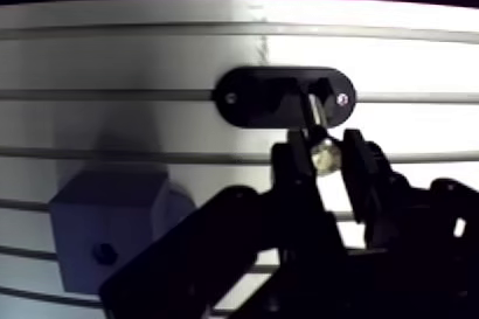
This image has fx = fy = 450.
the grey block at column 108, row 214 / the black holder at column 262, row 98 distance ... 13 centimetres
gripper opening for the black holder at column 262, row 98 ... 4 centimetres
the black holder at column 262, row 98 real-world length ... 11 centimetres
